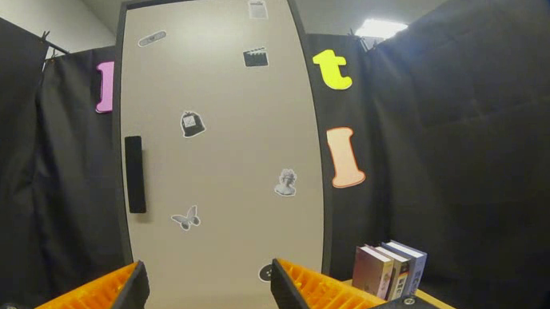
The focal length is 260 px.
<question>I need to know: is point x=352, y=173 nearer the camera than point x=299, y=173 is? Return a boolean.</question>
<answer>False</answer>
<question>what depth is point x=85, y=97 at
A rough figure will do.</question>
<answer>About 103 centimeters</answer>
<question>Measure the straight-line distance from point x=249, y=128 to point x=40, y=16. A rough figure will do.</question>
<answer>About 200 centimeters</answer>
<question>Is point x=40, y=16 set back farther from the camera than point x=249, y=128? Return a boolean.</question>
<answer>True</answer>
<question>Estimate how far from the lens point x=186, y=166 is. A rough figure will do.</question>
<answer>About 40 centimeters</answer>
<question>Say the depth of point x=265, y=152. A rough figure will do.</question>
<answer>About 42 centimeters</answer>
